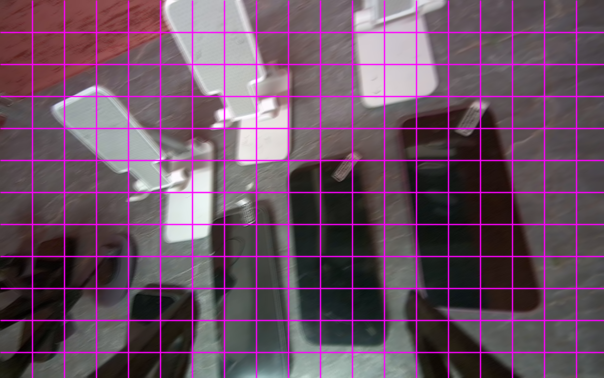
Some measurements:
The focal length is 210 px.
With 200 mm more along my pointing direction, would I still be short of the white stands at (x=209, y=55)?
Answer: no
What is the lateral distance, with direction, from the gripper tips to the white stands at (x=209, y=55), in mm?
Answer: left by 73
